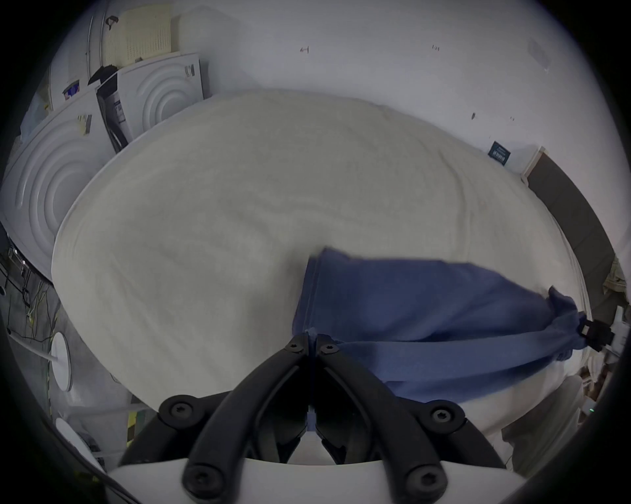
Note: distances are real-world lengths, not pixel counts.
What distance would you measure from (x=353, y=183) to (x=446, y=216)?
0.159 metres

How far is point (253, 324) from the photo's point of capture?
0.466 feet

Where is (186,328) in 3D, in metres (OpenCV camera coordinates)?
(-0.113, 0.066, 0.130)

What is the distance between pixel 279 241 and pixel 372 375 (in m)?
0.153

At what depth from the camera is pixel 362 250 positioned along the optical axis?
0.194 meters

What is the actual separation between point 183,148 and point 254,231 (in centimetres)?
31.7

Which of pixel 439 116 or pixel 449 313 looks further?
pixel 439 116

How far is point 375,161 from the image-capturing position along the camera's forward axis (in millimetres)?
303

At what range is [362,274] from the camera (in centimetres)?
19.1

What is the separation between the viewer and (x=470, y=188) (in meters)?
0.329

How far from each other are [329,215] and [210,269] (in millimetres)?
144

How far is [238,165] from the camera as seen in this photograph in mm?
262

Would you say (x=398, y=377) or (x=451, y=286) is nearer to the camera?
(x=398, y=377)

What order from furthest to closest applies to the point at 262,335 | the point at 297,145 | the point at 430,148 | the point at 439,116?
the point at 439,116, the point at 430,148, the point at 297,145, the point at 262,335

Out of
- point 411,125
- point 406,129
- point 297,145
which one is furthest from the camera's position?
point 411,125

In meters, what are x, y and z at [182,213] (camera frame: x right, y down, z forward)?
(-0.173, -0.051, 0.200)

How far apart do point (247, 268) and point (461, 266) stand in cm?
27.2

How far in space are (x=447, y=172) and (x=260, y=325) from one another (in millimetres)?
475

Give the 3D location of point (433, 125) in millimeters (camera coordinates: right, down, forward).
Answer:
(619, -675, 705)

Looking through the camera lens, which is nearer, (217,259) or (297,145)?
(217,259)

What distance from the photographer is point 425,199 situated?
0.860 feet

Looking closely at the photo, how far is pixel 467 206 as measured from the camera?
10.99 inches

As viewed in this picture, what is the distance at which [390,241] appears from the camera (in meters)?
0.205
